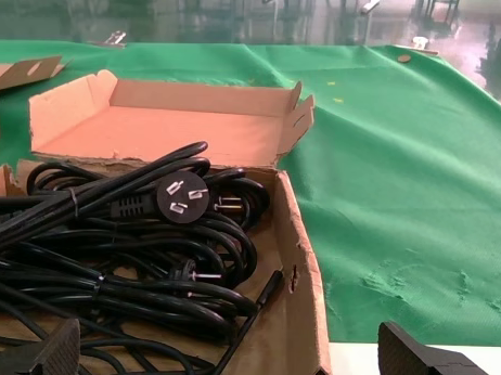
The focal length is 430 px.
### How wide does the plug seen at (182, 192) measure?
~1.5 inches

